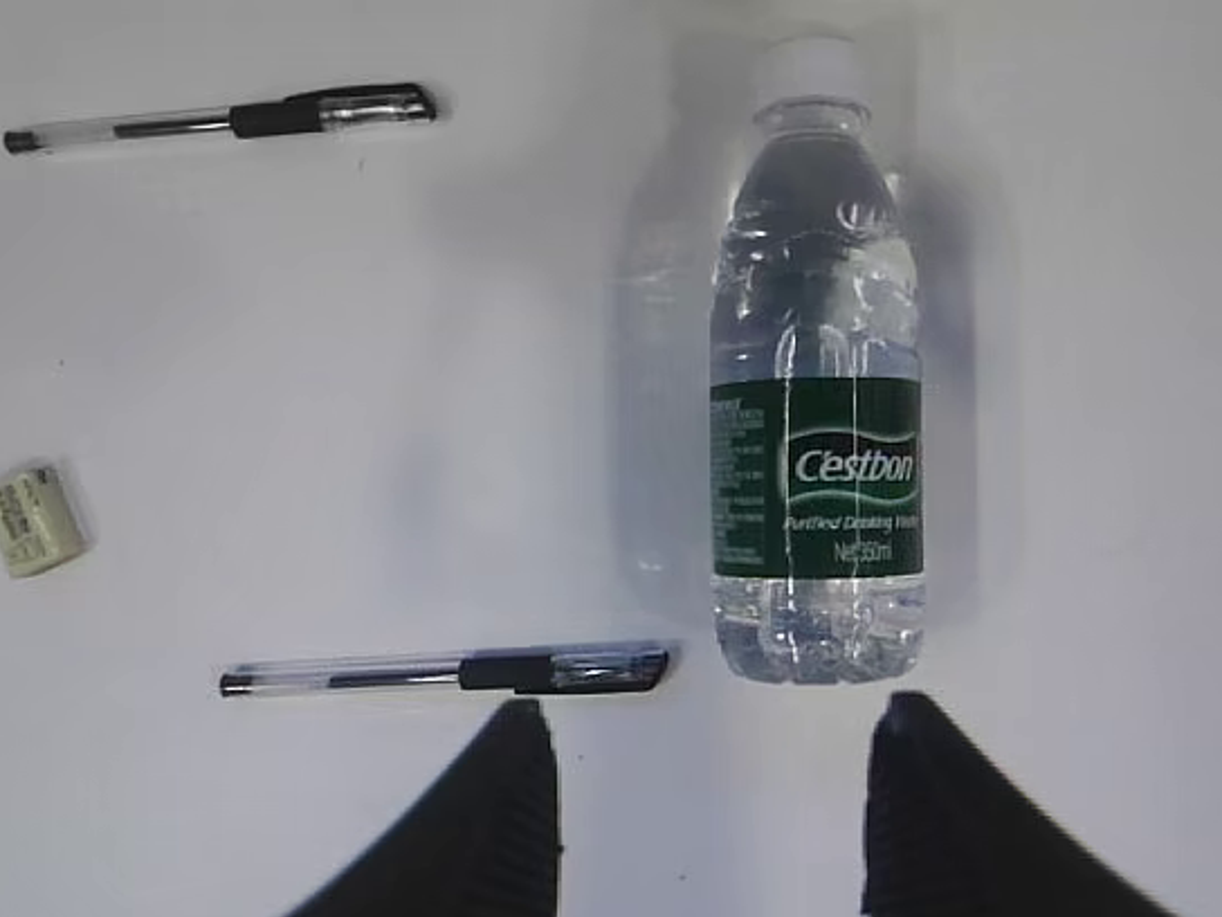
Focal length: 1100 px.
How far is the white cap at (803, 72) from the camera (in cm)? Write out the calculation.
True size ≈ 2.9 cm
Opposite edges: (756, 75), (862, 70)
Size in the image = √((862 − 756)² + (75 − 70)²) = 106 px
Distance = focal length × true size ÷ size in the image = 1100 × 2.9 ÷ 106 = 30.1 cm
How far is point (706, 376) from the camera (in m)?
0.350
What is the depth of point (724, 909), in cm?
35.4
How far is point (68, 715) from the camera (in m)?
0.385
